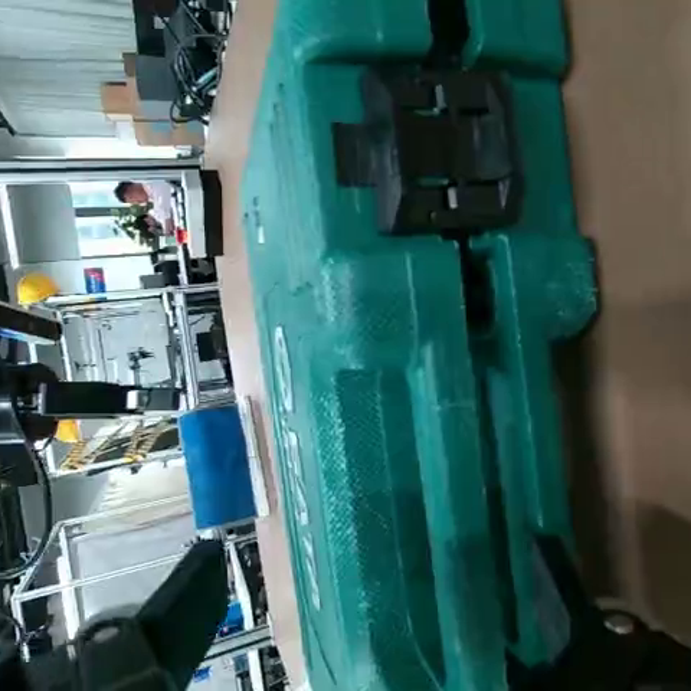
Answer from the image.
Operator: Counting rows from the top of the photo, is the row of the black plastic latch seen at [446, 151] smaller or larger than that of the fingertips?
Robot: smaller
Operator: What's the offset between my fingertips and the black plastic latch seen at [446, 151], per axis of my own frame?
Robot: 2 centimeters right, 11 centimeters up, 1 centimeter forward
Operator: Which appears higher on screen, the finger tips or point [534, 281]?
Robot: point [534, 281]
